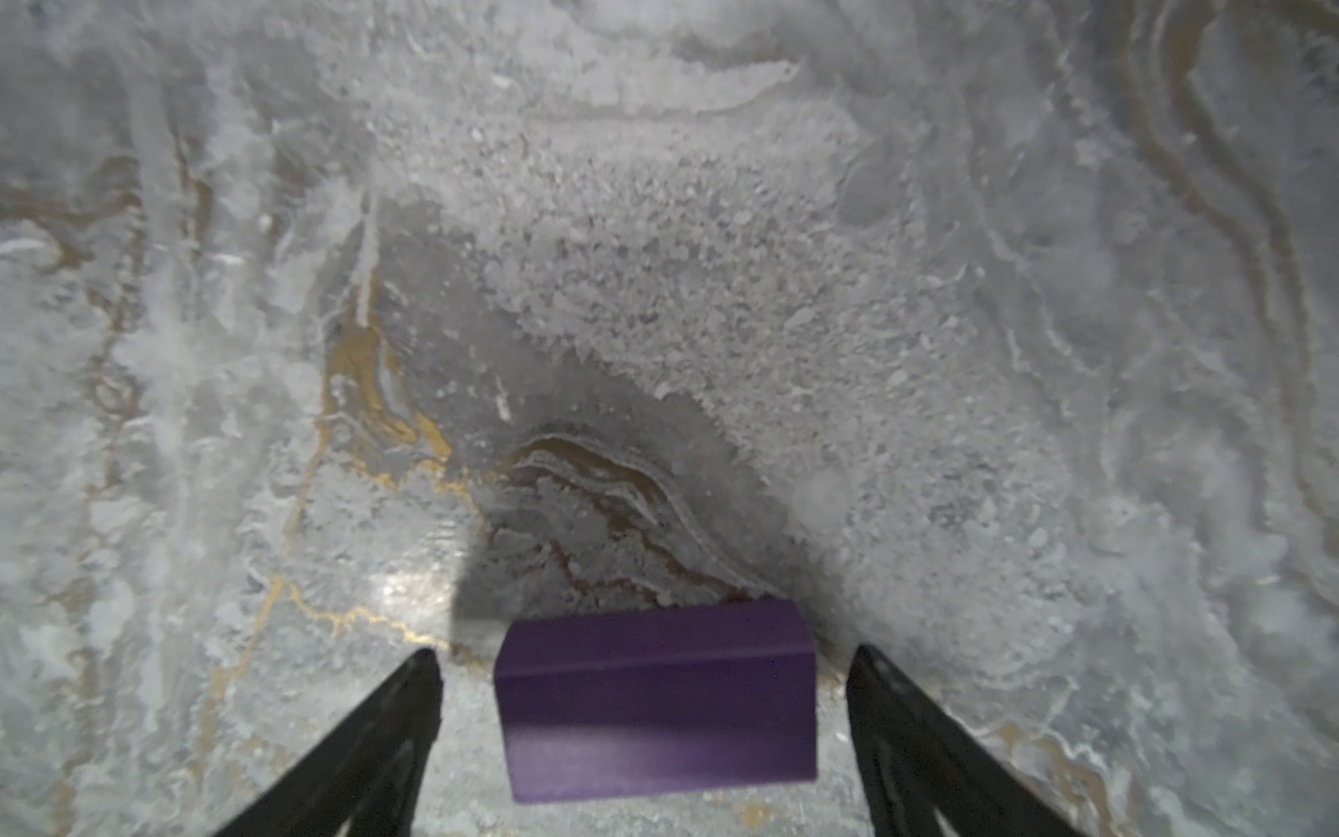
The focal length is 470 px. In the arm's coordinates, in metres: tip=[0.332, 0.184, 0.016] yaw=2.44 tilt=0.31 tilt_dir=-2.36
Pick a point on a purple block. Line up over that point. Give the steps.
Purple block: at (653, 702)
Spot straight below the gripper: (653, 677)
Gap right in the image: about 0.000 m
Gap up in the image: about 0.000 m
Image right, in the arm's axes = (cos(yaw), sin(yaw)) = (cos(2.44), sin(2.44)) = (-0.764, 0.645)
Image up, in the arm's axes = (-sin(yaw), cos(yaw)) = (-0.645, -0.764)
Move = gap right * image right + gap up * image up = 0.000 * (-0.764, 0.645) + 0.000 * (-0.645, -0.764) = (0.000, 0.000) m
Goal = tip + move = (0.332, 0.184) + (0.000, 0.000) = (0.332, 0.184) m
Length of the move = sqrt(0.000^2 + 0.000^2) = 0.000 m
Lined up before the move (within 0.02 m)? 0.000 < 0.02, so yes
